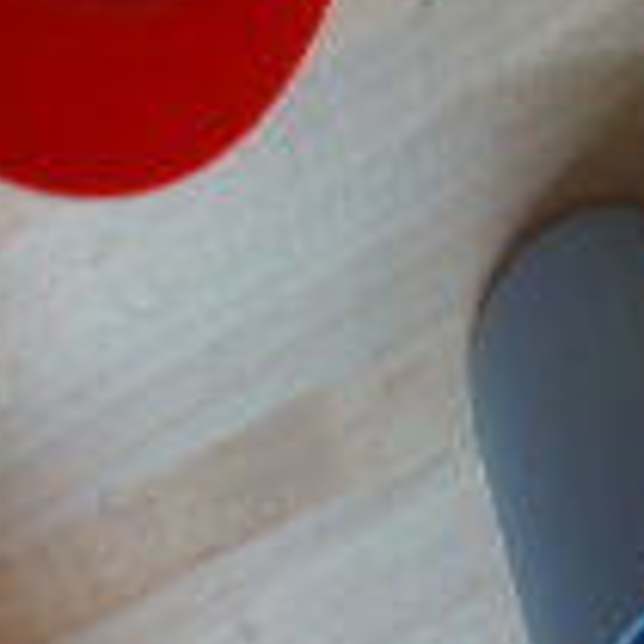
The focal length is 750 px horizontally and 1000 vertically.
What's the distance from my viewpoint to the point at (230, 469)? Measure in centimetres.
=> approx. 24.7 cm
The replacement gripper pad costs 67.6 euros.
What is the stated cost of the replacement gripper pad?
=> 67.6 euros
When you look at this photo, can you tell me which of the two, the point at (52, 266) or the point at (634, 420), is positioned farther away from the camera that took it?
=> the point at (52, 266)
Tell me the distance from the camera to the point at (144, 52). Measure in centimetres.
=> approx. 16.9 cm
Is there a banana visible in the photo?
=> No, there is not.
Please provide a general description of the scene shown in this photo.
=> The photo shows a pale, wood-grained surface with a red object with a rounded edge partly visible at the upper left. A smooth grey object with a rounded end enters from the right, and a small patch of blue appears in the lower right corner. The image is somewhat blurry.
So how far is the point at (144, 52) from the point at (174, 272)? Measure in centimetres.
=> approx. 5.8 cm
